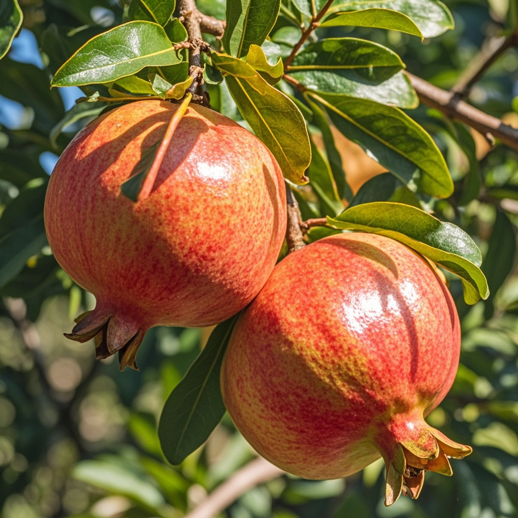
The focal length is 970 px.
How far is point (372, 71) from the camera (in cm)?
43.5
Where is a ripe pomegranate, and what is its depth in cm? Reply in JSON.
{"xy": [347, 363], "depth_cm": 35.2}
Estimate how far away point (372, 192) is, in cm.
46.5
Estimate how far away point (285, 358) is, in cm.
36.0
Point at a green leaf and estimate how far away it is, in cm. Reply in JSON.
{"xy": [422, 239], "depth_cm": 38.2}
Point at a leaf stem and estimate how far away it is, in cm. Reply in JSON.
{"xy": [164, 149], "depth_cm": 31.0}
